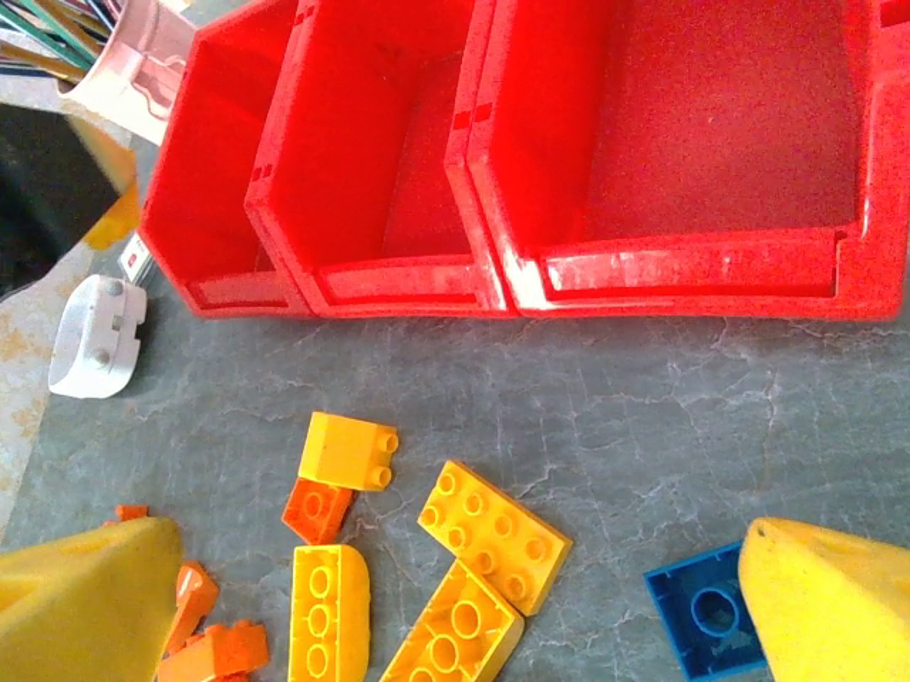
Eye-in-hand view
From the camera's viewpoint, on which side of the flat yellow studded brick at column 491, row 533 is the blue brick at column 704, row 618 located: right or left? right
Which way should the small orange brick at column 316, row 505 slide to reach the farther side edge of the photo, right or left? right
Which half of a non-mirrored copy of this photo contains the blue brick at column 704, row 618, right or left? right
Would nudging the small orange brick at column 316, row 505 rightward in the camera's view give it more room from the flat yellow studded brick at column 491, row 533? no
For a time-of-flight sensor at the lens, would the blue brick at column 704, row 618 or the smaller yellow brick at column 349, row 452 return its echo earlier? Answer the blue brick at column 704, row 618 or the smaller yellow brick at column 349, row 452. the blue brick
